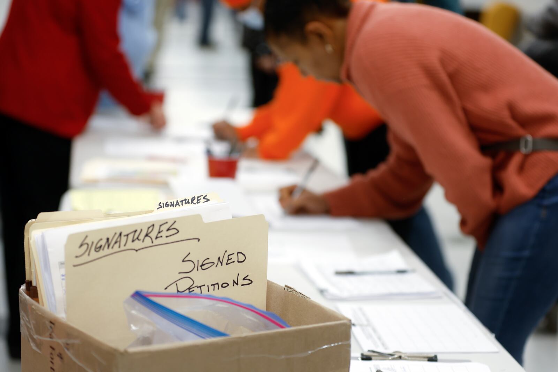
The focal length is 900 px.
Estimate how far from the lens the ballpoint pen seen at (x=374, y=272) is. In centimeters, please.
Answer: Maybe 171.1 cm.
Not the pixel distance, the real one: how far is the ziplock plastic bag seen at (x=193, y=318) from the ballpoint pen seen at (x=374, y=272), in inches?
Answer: That's roughly 26.1 in.
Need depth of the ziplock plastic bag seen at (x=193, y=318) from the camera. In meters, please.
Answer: Roughly 1.113 m from the viewpoint.
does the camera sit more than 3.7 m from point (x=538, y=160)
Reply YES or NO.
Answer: NO.
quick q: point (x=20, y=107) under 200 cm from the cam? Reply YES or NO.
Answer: NO.
